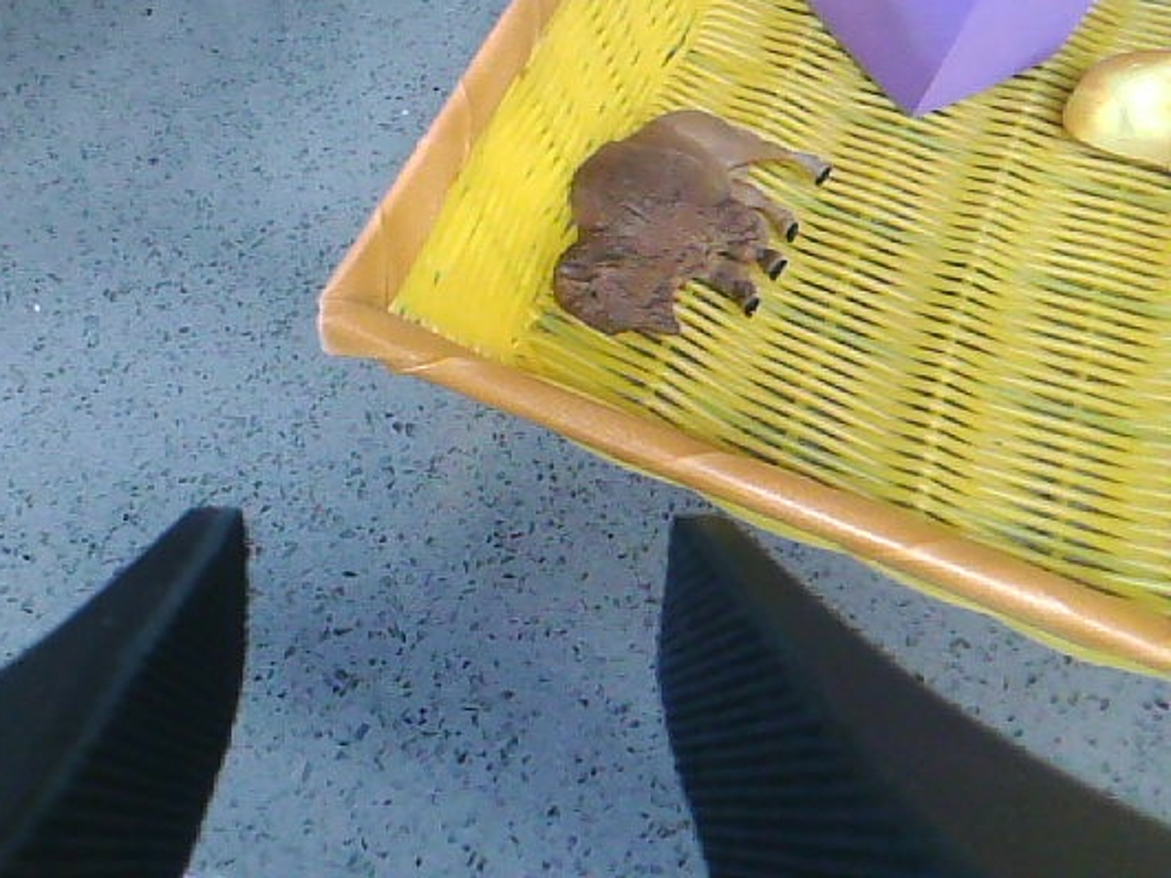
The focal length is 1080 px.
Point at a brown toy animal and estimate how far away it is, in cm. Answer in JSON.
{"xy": [669, 210], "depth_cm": 29.0}
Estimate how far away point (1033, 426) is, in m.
0.285
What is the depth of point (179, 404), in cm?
30.3
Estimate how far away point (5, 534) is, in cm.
28.4
